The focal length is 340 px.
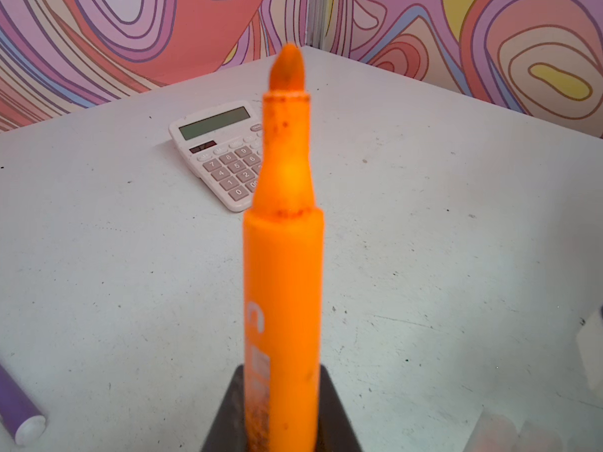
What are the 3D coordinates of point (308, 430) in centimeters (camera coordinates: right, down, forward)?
(0.1, 3.5, 6.6)

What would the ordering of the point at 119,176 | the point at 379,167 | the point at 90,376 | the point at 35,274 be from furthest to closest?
the point at 379,167 > the point at 119,176 > the point at 35,274 > the point at 90,376

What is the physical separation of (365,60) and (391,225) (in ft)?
1.86

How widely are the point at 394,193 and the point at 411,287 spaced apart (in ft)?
0.41

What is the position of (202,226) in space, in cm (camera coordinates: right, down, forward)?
(-10.0, -0.1, 33.0)

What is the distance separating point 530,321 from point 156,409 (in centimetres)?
28.3

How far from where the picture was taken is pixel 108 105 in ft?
1.64

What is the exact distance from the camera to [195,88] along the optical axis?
56.3 centimetres

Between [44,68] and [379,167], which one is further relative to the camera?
[44,68]

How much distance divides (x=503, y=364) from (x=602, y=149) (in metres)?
0.41

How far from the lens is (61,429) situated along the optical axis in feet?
0.66

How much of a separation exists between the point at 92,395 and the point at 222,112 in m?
0.31

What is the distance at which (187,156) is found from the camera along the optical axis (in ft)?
1.21

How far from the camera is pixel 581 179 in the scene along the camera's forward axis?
0.44 meters

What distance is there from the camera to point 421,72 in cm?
70.8

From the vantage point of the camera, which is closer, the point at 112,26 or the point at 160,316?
the point at 160,316

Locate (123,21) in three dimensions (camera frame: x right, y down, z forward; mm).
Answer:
(-292, -314, 507)

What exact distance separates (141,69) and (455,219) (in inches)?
21.62

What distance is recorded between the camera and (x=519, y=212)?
1.258ft

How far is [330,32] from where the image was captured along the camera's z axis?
0.81 metres

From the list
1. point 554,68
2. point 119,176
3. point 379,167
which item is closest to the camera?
point 119,176

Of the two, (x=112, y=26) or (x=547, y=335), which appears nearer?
(x=547, y=335)

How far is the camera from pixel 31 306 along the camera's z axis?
0.25 metres
